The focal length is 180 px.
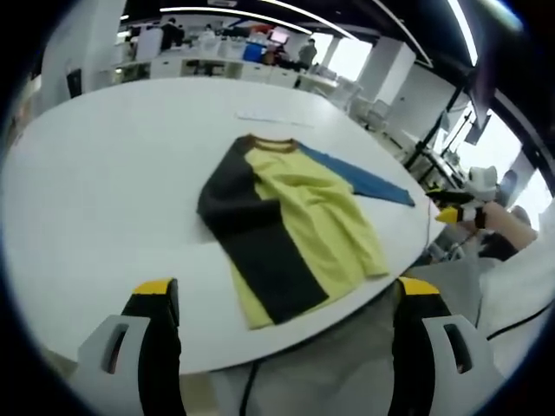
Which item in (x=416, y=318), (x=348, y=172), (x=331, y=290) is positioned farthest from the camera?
(x=348, y=172)

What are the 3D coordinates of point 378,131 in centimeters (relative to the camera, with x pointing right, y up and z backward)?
(186.3, 143.8, -314.4)

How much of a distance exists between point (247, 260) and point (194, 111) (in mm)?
492

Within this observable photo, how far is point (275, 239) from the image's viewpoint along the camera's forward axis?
27.1cm

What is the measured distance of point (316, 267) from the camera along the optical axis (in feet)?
0.856

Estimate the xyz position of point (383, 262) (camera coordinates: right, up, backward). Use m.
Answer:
(0.190, -0.114, -0.307)

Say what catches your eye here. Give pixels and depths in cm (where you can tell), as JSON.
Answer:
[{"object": "long-sleeved shirt", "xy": [303, 217], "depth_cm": 30.0}, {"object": "dark grey sleeve", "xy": [248, 225], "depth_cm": 26.4}, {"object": "round white table", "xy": [113, 174]}, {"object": "light stand", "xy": [425, 140], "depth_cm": 77.5}]

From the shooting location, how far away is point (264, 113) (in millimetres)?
599

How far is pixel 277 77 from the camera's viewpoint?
81.00 inches

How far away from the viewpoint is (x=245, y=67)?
70.44 inches

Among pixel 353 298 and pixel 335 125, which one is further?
pixel 335 125

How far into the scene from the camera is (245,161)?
1.126ft

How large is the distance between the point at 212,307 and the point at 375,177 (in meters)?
0.554

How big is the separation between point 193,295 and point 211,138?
0.351 metres

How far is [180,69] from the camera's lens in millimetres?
1460

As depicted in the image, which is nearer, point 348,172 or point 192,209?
point 192,209

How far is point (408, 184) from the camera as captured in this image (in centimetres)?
63.0

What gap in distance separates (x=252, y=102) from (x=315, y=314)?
72.2cm
